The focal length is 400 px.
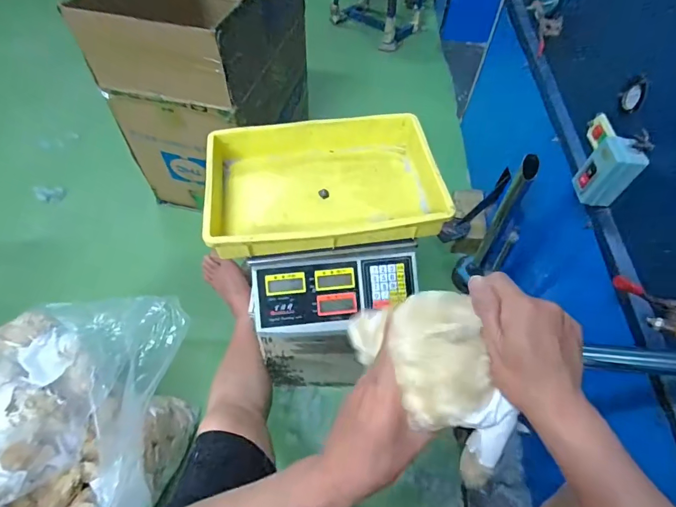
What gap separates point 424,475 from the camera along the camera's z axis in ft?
2.868

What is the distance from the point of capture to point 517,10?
1.077 m

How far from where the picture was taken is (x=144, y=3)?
42.01 inches

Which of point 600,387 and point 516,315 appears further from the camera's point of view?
point 600,387

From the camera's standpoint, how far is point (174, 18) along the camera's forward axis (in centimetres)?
118.2

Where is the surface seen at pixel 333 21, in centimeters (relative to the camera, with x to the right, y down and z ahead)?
(-2.4, -117.1, 200.1)

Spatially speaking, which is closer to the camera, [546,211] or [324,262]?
[324,262]

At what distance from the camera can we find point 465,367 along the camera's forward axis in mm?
326

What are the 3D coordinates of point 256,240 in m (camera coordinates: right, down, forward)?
(-0.114, -0.019, 0.558)

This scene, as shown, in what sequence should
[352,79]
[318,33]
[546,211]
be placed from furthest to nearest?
[352,79] > [318,33] > [546,211]

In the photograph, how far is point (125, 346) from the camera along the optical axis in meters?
0.703

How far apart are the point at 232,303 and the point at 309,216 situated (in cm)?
43.8

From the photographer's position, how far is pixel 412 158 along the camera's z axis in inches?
28.07

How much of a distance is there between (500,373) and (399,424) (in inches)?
3.83

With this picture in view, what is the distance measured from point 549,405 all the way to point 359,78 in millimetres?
2227

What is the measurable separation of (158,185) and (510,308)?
1175 millimetres

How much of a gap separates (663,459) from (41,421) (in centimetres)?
95.8

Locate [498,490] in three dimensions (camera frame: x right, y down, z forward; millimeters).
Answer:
(333, 493, 827)

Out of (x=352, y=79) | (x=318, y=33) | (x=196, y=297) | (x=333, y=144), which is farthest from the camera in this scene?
(x=352, y=79)

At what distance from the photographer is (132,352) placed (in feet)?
2.330

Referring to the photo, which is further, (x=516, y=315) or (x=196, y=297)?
(x=196, y=297)

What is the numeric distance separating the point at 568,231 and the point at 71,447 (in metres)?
1.113

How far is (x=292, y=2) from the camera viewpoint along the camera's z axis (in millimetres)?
1070
